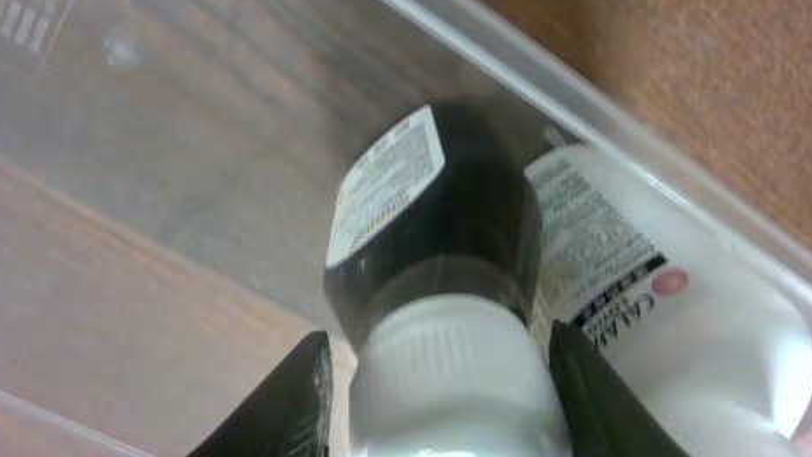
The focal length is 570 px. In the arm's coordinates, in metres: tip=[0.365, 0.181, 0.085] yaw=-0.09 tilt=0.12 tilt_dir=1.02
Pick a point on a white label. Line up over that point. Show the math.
White label: at (394, 172)
Spot straight below the gripper: (404, 170)
Gap right in the picture ≈ -0.003 m
Gap up in the picture ≈ 0.017 m
Picture right, in the arm's axes = (cos(yaw), sin(yaw)) = (cos(-0.09), sin(-0.09)) = (0.996, -0.090)
Picture up, in the arm's axes = (-sin(yaw), cos(yaw)) = (0.090, 0.996)
Move = gap right · picture right + gap up · picture up = -0.003 · (0.996, -0.090) + 0.017 · (0.090, 0.996) = (-0.001, 0.017) m
Target = tip + move = (0.365, 0.181) + (-0.001, 0.017) = (0.364, 0.198) m
Length of the move = √((-0.001)² + 0.017²) = 0.017 m
Lined up before the move (within 0.02 m)? 0.017 < 0.02, so yes
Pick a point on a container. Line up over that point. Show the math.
Container: at (156, 34)
Spot straight below the gripper: (404, 170)
Gap right in the picture ≈ -0.073 m
Gap up in the picture ≈ 0.044 m
Picture right, in the arm's axes = (cos(yaw), sin(yaw)) = (cos(-0.09), sin(-0.09)) = (0.996, -0.090)
Picture up, in the arm's axes = (-sin(yaw), cos(yaw)) = (0.090, 0.996)
Move = gap right · picture right + gap up · picture up = -0.073 · (0.996, -0.090) + 0.044 · (0.090, 0.996) = (-0.069, 0.050) m
Target = tip + move = (0.365, 0.181) + (-0.069, 0.050) = (0.296, 0.231) m
Length of the move = √((-0.069)² + 0.050²) = 0.085 m
Lined up before the move (within 0.02 m)? 0.085 ≥ 0.02, so no
